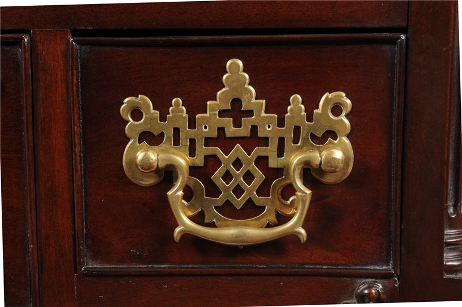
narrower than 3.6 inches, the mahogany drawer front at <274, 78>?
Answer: No
